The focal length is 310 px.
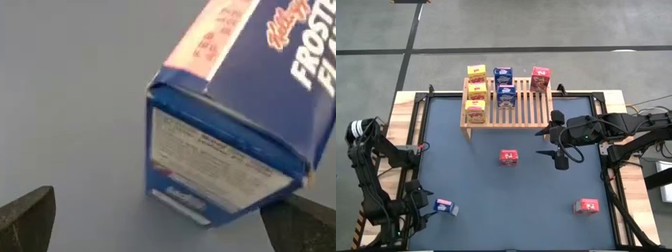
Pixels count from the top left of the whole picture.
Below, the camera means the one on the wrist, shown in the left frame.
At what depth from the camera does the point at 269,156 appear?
7.4 centimetres

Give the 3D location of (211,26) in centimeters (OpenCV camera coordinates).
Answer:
(1.1, -2.5, 8.4)

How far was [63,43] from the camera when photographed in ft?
0.70

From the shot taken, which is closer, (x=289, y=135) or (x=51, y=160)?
(x=289, y=135)

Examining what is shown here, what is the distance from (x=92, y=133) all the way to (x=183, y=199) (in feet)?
0.25

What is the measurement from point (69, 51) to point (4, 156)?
84 mm

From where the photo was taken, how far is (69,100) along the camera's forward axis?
20.0cm

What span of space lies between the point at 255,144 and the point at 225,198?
4.5 cm

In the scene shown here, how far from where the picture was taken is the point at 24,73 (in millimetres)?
203

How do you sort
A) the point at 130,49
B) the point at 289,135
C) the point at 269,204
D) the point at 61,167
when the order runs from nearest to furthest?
1. the point at 289,135
2. the point at 269,204
3. the point at 61,167
4. the point at 130,49

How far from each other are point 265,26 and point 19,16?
196 millimetres

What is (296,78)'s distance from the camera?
79 mm

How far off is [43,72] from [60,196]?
0.278 feet

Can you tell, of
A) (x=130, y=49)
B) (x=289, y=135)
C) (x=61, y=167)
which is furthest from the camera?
(x=130, y=49)

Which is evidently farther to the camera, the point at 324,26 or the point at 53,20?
the point at 53,20

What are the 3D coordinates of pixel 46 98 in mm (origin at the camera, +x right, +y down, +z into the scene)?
(-79, -18, 199)

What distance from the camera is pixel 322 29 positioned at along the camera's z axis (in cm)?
8.6

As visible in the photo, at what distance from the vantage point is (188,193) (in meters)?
0.13

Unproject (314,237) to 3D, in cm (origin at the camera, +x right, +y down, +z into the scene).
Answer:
(3.7, 2.9, 8.3)

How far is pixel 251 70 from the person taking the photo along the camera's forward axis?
0.08 meters

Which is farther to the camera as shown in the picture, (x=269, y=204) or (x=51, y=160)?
(x=51, y=160)

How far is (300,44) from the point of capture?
83 mm
